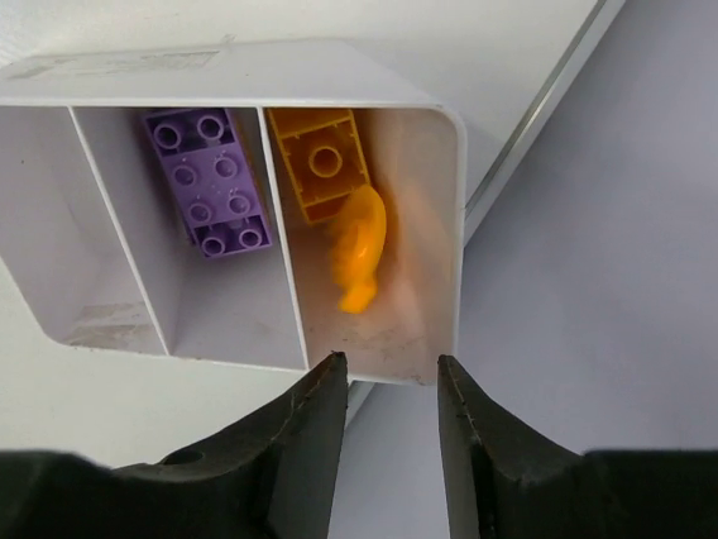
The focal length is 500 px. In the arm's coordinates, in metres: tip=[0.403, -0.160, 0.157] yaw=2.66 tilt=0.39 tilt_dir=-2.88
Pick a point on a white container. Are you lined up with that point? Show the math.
White container: pixel (373, 332)
Going straight down, the gripper lands at: (353, 264)
Offset right in the picture ≈ 0.004 m
Offset up in the picture ≈ -0.022 m
Picture right, in the arm's axes = (cos(yaw), sin(yaw)) = (cos(2.66), sin(2.66)) = (-0.886, 0.463)
Picture up, in the arm's axes = (-sin(yaw), cos(yaw)) = (-0.463, -0.886)
Move = offset right × picture right + offset up × picture up = 0.004 × (-0.886, 0.463) + (-0.022) × (-0.463, -0.886) = (0.007, 0.021) m
New position = tip + move = (0.403, -0.160) + (0.007, 0.021) = (0.410, -0.139) m
Distance to move = √(0.007² + 0.021²) = 0.022 m
Lined up (within 0.02 m)? 0.022 ≥ 0.02, so no
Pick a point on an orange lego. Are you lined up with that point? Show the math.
Orange lego: pixel (320, 158)
Going straight down, the gripper lands at: (353, 264)
Offset right in the picture ≈ -0.004 m
Offset up in the picture ≈ 0.029 m
Picture right, in the arm's axes = (cos(yaw), sin(yaw)) = (cos(2.66), sin(2.66)) = (-0.886, 0.463)
Picture up, in the arm's axes = (-sin(yaw), cos(yaw)) = (-0.463, -0.886)
Move = offset right × picture right + offset up × picture up = -0.004 × (-0.886, 0.463) + 0.029 × (-0.463, -0.886) = (-0.010, -0.028) m
New position = tip + move = (0.403, -0.160) + (-0.010, -0.028) = (0.393, -0.188) m
Distance to move = √((-0.010)² + (-0.028)²) = 0.030 m
Lined up (within 0.02 m)? 0.030 ≥ 0.02, so no
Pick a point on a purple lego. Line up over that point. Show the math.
Purple lego: pixel (209, 177)
Going straight down, the gripper lands at: (353, 264)
Offset right in the picture ≈ -0.050 m
Offset up in the picture ≈ 0.028 m
Picture right, in the arm's axes = (cos(yaw), sin(yaw)) = (cos(2.66), sin(2.66)) = (-0.886, 0.463)
Picture up, in the arm's axes = (-sin(yaw), cos(yaw)) = (-0.463, -0.886)
Move = offset right × picture right + offset up × picture up = -0.050 × (-0.886, 0.463) + 0.028 × (-0.463, -0.886) = (0.031, -0.048) m
New position = tip + move = (0.403, -0.160) + (0.031, -0.048) = (0.434, -0.208) m
Distance to move = √(0.031² + (-0.048)²) = 0.057 m
Already lined up (within 0.02 m)? 0.057 ≥ 0.02, so no
